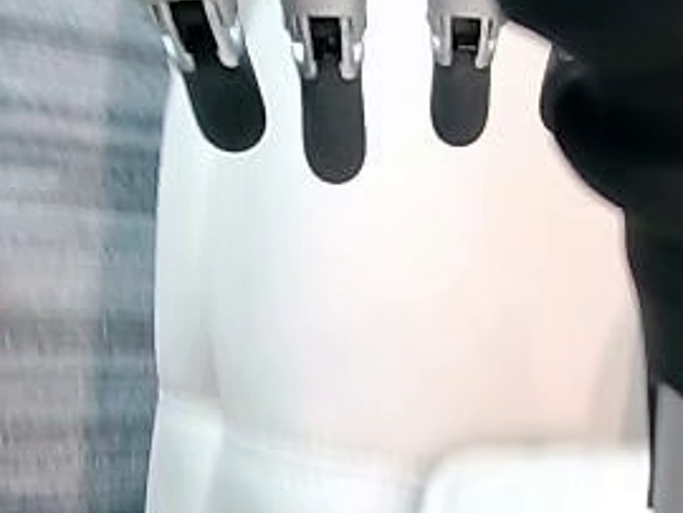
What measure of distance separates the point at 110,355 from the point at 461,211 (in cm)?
40.0

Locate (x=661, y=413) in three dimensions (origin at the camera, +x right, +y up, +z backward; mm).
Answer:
(29, -14, -64)

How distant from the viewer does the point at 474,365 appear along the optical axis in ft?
0.837

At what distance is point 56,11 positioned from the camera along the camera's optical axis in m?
0.614

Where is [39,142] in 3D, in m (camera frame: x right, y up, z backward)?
(-0.211, 0.080, -0.598)

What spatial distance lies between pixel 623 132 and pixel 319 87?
0.393ft

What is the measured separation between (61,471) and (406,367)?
0.399 m

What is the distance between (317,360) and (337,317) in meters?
0.018

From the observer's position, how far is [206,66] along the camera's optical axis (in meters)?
0.160

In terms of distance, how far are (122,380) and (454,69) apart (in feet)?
1.594

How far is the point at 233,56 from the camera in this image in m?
0.161

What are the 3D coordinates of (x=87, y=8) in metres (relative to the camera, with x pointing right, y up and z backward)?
(-0.183, 0.182, -0.621)

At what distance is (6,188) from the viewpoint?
1.925 ft

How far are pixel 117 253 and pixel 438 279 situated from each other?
396 mm

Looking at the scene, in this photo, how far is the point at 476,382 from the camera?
0.254 m

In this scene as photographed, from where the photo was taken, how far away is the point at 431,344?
10.13 inches

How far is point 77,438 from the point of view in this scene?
0.578 metres

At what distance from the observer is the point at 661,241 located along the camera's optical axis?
5.5 cm
